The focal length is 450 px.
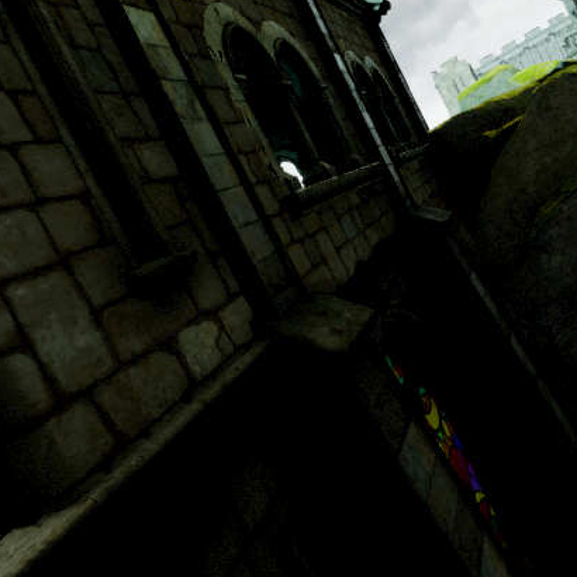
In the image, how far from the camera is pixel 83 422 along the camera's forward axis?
2183 millimetres

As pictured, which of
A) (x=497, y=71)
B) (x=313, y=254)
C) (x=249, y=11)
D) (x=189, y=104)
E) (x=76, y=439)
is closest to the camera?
(x=76, y=439)

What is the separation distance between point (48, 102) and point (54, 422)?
1.71 m

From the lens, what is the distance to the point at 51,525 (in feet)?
6.45

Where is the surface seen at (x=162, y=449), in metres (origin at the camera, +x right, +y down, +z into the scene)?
(-0.59, 0.76, 2.32)

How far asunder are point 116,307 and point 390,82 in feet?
28.4

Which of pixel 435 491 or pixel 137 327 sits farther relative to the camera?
pixel 435 491

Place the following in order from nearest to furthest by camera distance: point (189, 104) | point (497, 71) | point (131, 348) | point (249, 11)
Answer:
point (131, 348)
point (189, 104)
point (249, 11)
point (497, 71)

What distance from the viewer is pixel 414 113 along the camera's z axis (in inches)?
365

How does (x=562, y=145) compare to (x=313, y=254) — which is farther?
(x=562, y=145)

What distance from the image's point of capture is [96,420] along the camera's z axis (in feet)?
7.33

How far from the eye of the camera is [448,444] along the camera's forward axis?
6805 mm

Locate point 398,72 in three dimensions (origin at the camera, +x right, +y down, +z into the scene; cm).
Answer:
(249, -485, 946)

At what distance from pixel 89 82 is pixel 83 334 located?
1621 mm

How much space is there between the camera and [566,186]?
6.88 meters

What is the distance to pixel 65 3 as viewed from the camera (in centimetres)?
286

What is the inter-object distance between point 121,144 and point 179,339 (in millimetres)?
1292

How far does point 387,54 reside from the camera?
9109 mm

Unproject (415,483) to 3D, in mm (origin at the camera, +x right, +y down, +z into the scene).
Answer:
(937, 1387, 3354)

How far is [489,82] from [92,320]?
15.9 m

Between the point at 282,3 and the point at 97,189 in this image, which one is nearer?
the point at 97,189

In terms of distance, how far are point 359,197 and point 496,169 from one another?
156 inches

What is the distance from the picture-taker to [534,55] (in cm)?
6249
